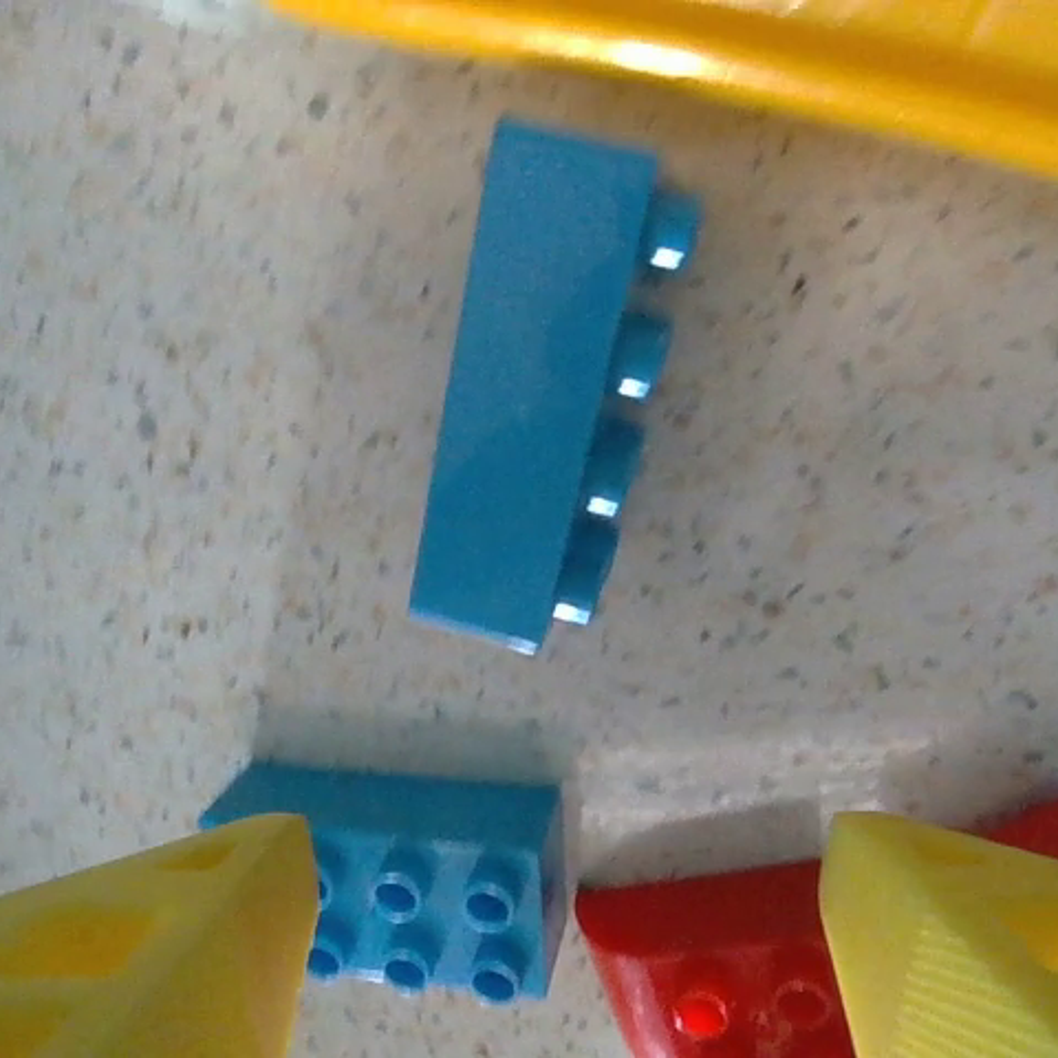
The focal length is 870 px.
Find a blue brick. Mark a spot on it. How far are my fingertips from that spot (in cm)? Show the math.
Where the fingertips would meet: pixel (567, 858), depth ≈ 9.3 cm
Blue brick: pixel (441, 869), depth ≈ 14.6 cm
Ahead = object depth - fingertip depth = 14.6 - 9.3 = 5.3 cm
Right of the fingertips ≈ -2.0 cm
Down from the fingertips ≈ 2.2 cm
Total distance = sqrt(ahead^2 + right^2 + down^2) = sqrt(5.3^2 + (-2.0)^2 + 2.2^2) = 6.1 cm
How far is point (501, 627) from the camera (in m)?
0.116
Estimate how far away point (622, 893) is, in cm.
16.1
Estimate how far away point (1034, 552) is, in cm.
12.9
